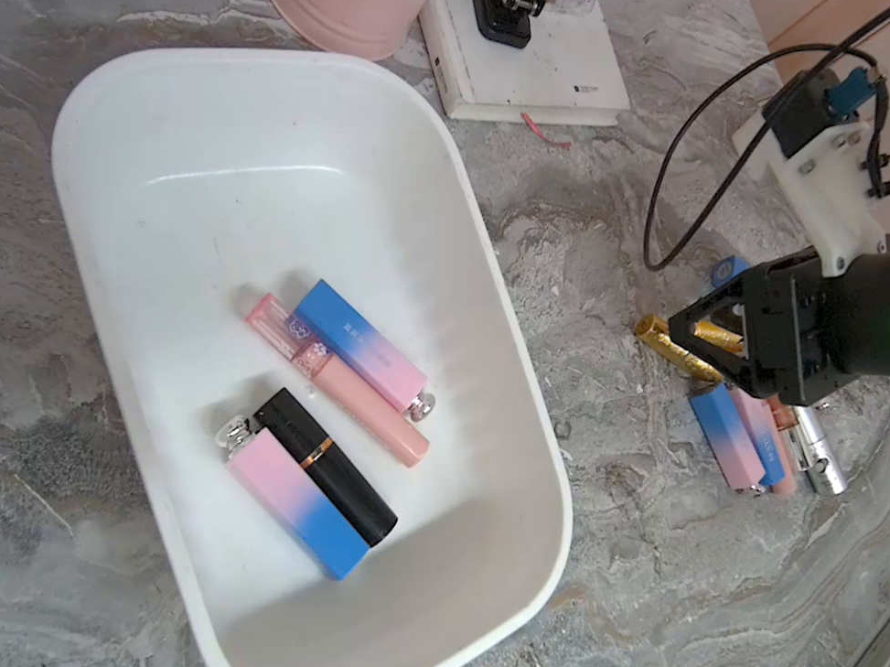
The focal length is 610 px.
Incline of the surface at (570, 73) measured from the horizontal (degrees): 1
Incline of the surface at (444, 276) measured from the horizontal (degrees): 83
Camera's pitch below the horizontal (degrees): 57
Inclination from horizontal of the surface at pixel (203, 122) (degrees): 80
